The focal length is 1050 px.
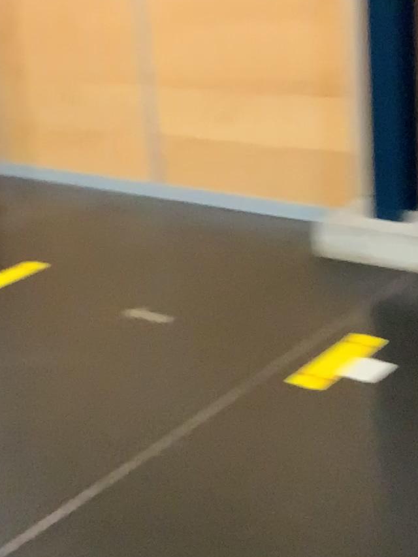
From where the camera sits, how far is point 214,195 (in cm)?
479

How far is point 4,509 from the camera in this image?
2639mm

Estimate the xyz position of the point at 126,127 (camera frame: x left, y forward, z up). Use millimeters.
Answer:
(394, 4949, 720)

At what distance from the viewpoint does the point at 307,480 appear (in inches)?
105

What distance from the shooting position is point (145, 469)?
2.77m

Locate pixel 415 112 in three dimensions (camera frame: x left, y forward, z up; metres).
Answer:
(-0.84, 4.21, 0.67)

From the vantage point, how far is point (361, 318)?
357 cm

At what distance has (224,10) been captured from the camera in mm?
4516

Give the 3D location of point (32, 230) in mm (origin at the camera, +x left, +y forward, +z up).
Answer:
(805, 4795, 222)

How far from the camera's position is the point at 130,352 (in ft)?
11.4

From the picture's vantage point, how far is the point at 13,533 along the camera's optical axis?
253 cm

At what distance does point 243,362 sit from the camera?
10.9 ft
